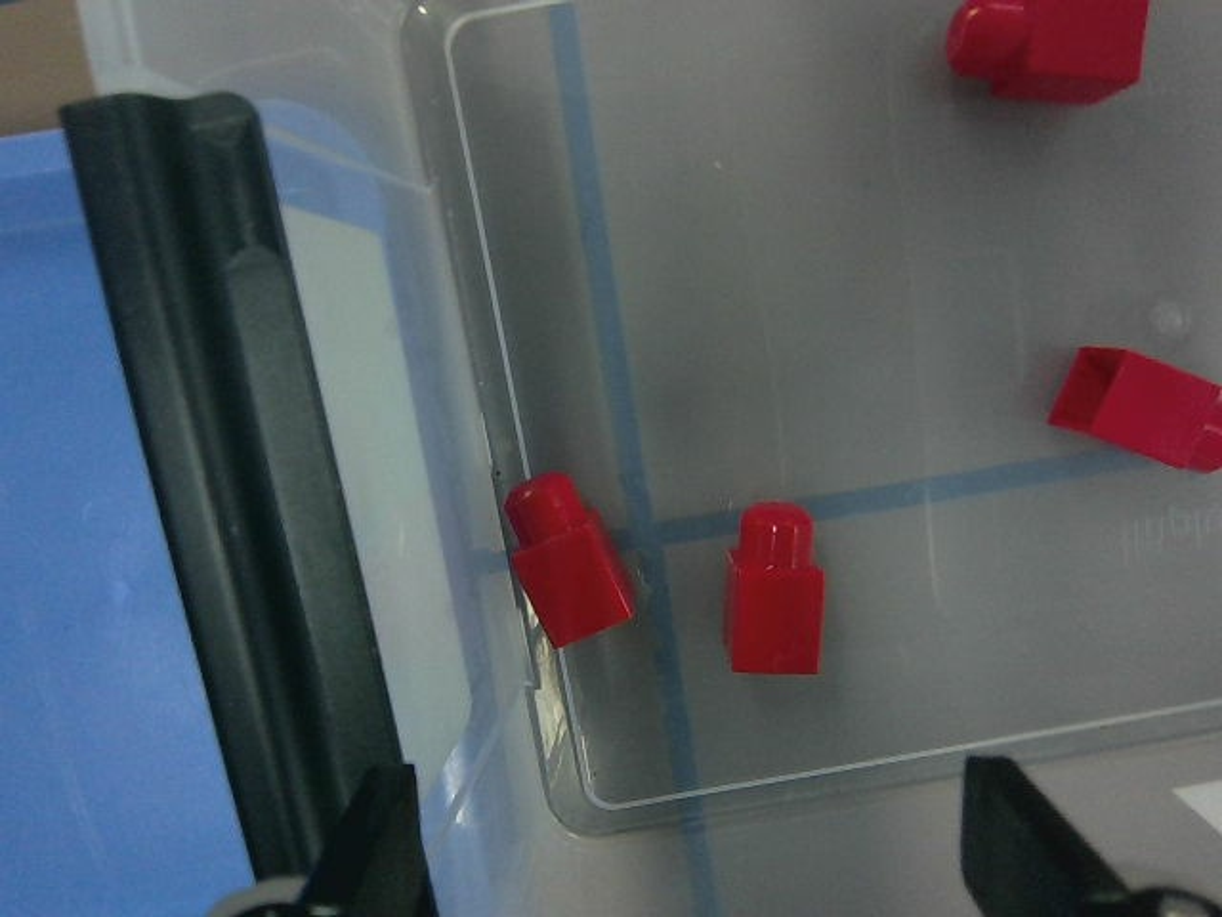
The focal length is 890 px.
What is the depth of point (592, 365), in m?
0.334
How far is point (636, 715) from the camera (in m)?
0.351
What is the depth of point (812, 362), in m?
0.334
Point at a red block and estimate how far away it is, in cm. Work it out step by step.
Position in the image: (774, 597)
Endpoints: (769, 674), (782, 502)
Apparent span = √((782 - 769)² + (674 - 502)²) = 172 px
Actual span ≈ 6.1 cm
Distance = focal length × actual span / apparent span = 890 × 6.1 / 172 = 31.6 cm
